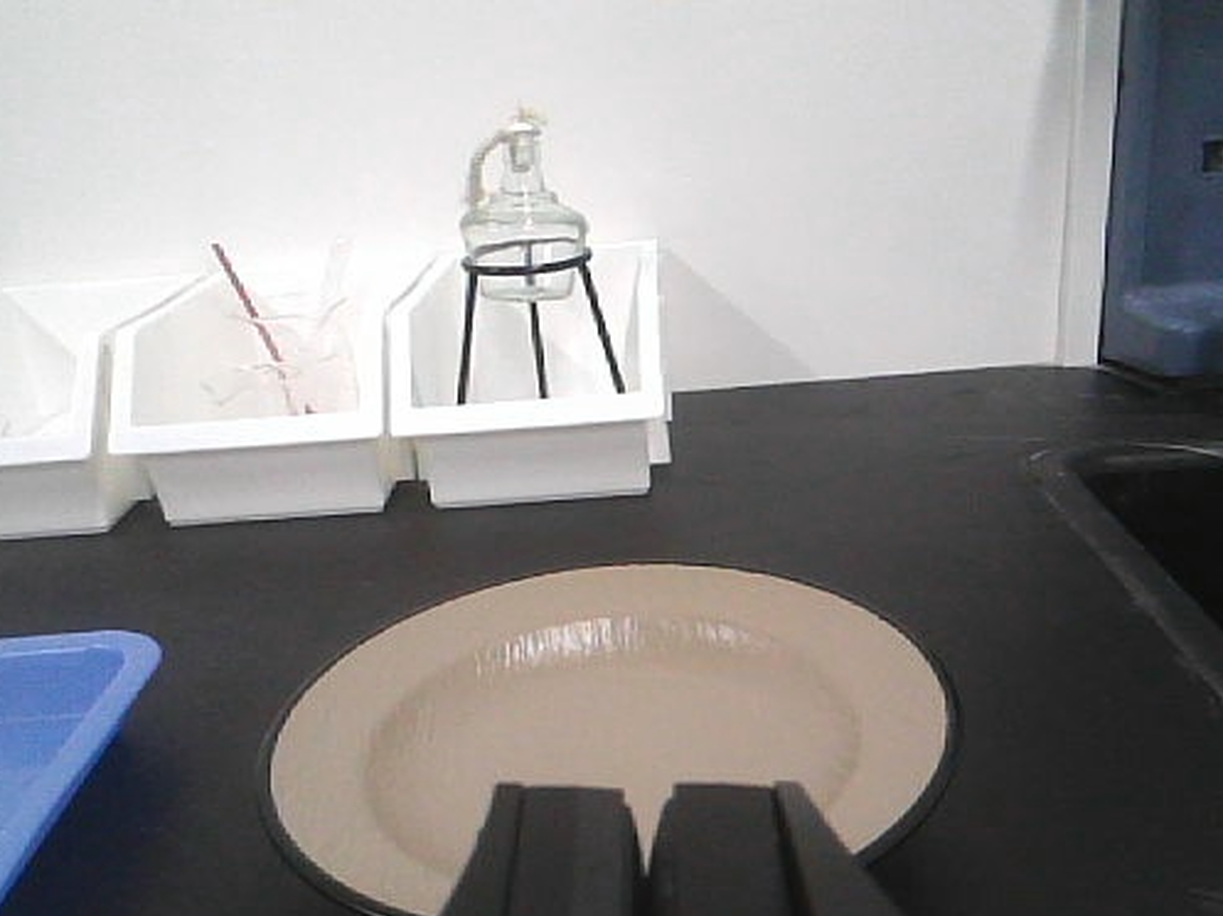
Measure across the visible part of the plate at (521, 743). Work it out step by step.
True span ≈ 22.0 cm
Edges: (269, 786), (937, 673)
Span in the image = sqrt((937 - 269)^2 + (786 - 673)^2) = 677 px
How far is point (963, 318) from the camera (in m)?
0.887
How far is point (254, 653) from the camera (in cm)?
57.1
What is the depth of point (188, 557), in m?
0.678
